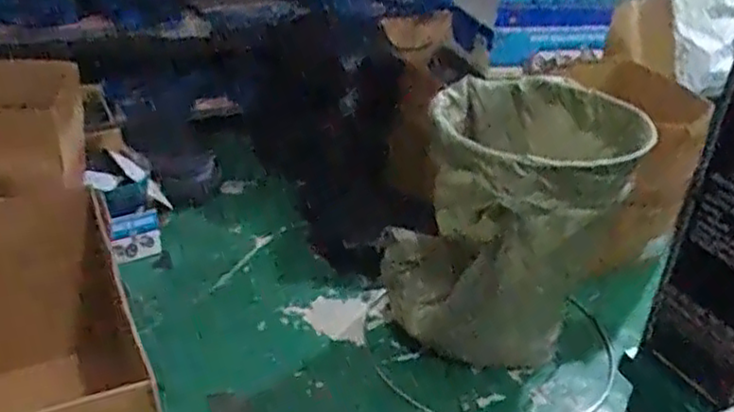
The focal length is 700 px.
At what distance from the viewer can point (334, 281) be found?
91.87 inches

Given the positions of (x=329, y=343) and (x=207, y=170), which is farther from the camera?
(x=207, y=170)

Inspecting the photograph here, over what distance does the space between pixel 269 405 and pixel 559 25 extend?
5.367 feet

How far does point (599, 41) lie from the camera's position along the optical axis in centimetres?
258.6

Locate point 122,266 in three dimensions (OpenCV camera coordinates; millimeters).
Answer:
(-810, 199, 2325)

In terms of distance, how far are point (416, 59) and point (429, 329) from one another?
113.3cm

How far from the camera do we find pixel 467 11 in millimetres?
2491

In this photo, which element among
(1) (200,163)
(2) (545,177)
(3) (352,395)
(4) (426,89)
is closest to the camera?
(2) (545,177)

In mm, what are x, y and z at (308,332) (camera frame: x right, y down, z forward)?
(-173, 375, 2087)

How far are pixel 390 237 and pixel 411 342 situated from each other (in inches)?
12.61

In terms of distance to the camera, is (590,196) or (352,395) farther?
(352,395)

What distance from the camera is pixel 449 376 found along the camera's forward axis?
6.685 ft

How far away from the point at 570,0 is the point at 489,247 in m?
1.106

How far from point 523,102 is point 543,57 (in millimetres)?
641

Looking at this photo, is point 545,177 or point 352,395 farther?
point 352,395

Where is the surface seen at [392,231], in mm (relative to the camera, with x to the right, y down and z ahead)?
(71, 74, 1999)

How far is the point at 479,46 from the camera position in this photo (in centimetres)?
258.2

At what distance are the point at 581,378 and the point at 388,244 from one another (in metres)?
0.721

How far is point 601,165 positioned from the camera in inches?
61.31

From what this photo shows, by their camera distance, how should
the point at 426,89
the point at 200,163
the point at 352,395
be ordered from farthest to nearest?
the point at 200,163 > the point at 426,89 > the point at 352,395

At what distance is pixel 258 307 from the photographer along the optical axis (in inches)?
93.04

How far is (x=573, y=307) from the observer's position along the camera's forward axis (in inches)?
83.76

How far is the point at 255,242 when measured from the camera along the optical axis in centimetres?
251.9
